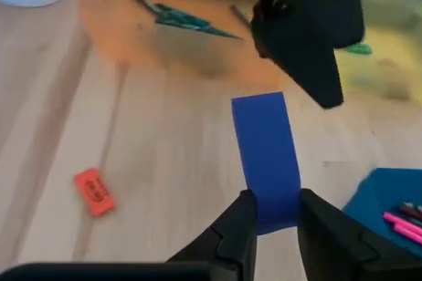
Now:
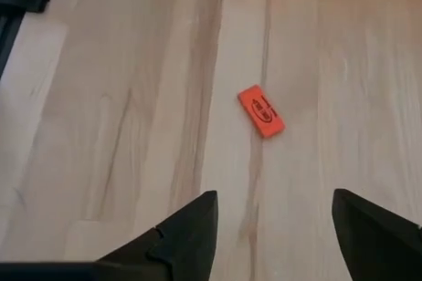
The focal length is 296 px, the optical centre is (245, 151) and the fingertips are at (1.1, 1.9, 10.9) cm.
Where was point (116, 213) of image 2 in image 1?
out of view
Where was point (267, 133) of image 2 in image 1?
[96, 211]
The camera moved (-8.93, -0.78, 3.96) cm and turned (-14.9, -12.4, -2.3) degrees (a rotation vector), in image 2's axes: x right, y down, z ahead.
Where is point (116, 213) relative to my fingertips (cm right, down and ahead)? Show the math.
In image 1: out of view, so can't triangulate
Depth ≈ 22.3 cm
Right of the camera ≈ -9.8 cm
Down from the camera ≈ 4.8 cm
Offset = (right, down, depth) - fingertips = (-9.8, 4.8, 22.3) - (1.1, 1.9, 10.9) = (-10.9, 2.9, 11.4) cm
Is that point where the fingertips would close? no
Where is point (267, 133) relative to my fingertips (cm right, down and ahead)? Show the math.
In image 1: (96, 211)
Lens distortion: small
Corrected for the turn = (96, 211) rotated by (14.9, 12.4, 2.3) degrees = (171, 127)
Disparity in x = 171 - 267 = -96 px
Pixels from centre = 171 - 245 = -74 px
Depth = (focal length · move right - pixels from centre · move ahead) / disparity = (296 · (-8.93) - (-74) · 3.96) / (-96) = (-2643.28 - (-293.04)) / (-96) = -2350.24 / (-96) = 24.5 cm
Right of the camera = (x - centre x) · depth / focal length = (267 - 245) · 24.5 / 296 = 1.8 cm
Down from the camera = (y - centre y) · depth / focal length = (133 - 151) · 24.5 / 296 = -1.5 cm
Offset = (right, down, depth) - fingertips = (1.8, -1.5, 24.5) - (1.1, 1.9, 10.9) = (0.7, -3.4, 13.6) cm
Is that point where the fingertips would close? no
